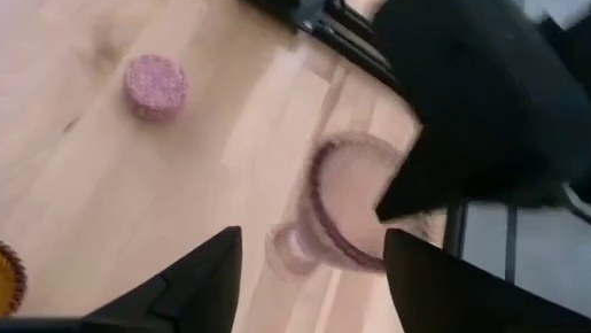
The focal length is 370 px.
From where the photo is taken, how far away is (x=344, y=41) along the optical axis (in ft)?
1.787

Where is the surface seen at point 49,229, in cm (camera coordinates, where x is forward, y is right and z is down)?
(32.1, -21.9, 5.6)

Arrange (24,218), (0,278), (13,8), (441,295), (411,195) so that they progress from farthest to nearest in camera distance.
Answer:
(13,8)
(24,218)
(0,278)
(411,195)
(441,295)

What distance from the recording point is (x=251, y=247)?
15.77 inches

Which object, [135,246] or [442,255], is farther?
[135,246]

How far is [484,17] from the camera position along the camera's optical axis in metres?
0.087

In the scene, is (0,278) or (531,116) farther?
(0,278)

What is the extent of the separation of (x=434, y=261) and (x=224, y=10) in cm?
47.5

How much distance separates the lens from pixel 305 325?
0.400 meters

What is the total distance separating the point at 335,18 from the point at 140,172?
0.355 metres

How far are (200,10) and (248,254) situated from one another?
0.305 metres

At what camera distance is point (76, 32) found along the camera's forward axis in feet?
1.271

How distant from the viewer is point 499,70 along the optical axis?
82 mm

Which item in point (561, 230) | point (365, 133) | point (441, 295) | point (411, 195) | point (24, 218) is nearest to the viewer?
point (441, 295)

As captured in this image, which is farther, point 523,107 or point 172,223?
point 172,223

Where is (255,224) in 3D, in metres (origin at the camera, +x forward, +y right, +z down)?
(0.411, -0.045, 0.064)

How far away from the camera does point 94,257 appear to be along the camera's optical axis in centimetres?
33.0

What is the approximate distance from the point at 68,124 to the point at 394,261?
0.362m

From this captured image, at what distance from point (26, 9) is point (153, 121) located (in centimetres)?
16.5

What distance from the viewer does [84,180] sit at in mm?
346

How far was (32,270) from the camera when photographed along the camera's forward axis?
1.003 feet

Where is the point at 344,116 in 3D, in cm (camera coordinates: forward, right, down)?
(52.0, 6.8, -6.9)

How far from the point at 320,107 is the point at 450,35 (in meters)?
0.419
